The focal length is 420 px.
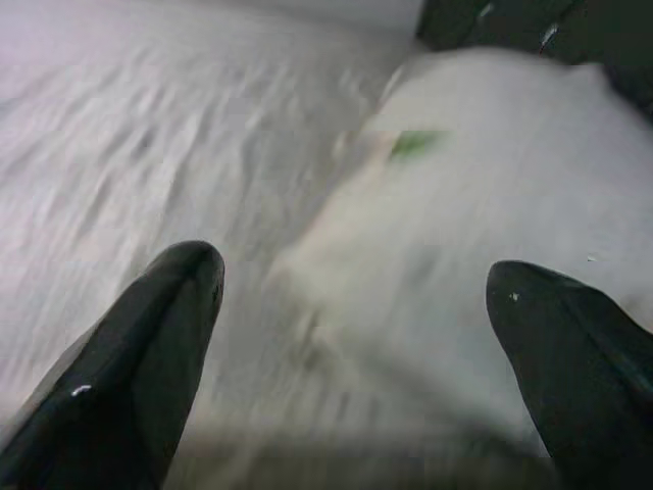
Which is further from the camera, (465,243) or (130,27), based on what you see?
(130,27)

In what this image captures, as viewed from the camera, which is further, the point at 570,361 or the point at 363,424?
the point at 363,424

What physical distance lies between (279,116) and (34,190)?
0.341 m

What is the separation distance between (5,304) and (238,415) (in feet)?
0.576

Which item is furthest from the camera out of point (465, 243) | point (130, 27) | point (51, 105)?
point (130, 27)

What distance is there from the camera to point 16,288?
0.287 m

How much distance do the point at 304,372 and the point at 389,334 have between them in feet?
0.213

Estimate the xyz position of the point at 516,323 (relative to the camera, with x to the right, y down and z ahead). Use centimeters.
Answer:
(4.0, 1.7, 9.0)

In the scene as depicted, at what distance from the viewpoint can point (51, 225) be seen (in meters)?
0.341

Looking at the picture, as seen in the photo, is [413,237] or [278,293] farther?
[278,293]

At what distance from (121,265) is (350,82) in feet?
2.183

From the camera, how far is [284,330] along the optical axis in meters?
0.301

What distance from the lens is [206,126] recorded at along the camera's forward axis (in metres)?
0.544

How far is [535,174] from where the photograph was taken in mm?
272

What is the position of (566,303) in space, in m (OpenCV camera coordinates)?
(0.042, 0.011, 0.074)

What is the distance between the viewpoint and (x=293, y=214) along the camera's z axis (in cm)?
42.2

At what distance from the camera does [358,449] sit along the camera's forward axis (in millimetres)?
255

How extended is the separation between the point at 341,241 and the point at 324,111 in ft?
1.502

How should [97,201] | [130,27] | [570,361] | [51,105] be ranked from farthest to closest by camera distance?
[130,27] → [51,105] → [97,201] → [570,361]

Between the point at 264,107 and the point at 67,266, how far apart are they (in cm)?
40.8

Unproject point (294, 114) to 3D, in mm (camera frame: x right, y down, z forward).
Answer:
(-59, -198, 640)

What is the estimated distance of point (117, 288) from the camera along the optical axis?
304 millimetres

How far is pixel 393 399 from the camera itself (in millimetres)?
270
